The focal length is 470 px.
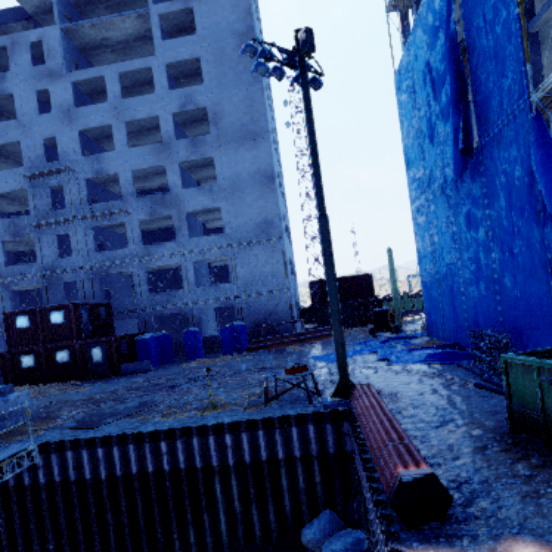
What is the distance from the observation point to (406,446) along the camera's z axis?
24.9 feet

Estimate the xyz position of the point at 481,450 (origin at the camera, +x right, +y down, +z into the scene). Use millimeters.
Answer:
(3863, 3314, 8710)

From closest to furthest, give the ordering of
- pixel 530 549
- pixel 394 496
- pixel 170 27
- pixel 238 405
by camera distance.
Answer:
1. pixel 530 549
2. pixel 394 496
3. pixel 238 405
4. pixel 170 27

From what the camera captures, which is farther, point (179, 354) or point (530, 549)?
point (179, 354)

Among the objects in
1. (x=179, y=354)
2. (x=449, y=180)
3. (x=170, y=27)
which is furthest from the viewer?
(x=170, y=27)

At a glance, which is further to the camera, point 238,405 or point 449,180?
point 449,180

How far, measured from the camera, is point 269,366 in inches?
1007

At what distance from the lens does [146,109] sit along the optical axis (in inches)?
1549

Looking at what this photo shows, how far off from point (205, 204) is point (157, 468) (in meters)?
27.3

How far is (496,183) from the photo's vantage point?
54.0 ft

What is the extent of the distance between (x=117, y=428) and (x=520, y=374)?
467 inches

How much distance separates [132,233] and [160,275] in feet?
28.7

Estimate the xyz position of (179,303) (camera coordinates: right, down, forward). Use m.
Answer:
(-7.54, 2.25, 36.52)

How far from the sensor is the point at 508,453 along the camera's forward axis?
8439 millimetres

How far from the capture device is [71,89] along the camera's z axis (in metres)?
39.9

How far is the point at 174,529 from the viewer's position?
13.7m

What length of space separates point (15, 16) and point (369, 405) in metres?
55.9

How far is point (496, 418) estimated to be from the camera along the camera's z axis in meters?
10.7

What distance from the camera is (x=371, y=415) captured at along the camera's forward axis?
32.0 ft

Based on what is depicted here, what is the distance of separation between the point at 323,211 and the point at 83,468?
35.6ft

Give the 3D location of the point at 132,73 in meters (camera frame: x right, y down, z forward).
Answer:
(-12.16, -16.88, 41.04)

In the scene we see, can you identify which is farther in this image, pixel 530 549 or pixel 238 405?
pixel 238 405

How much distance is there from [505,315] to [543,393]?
9099 millimetres
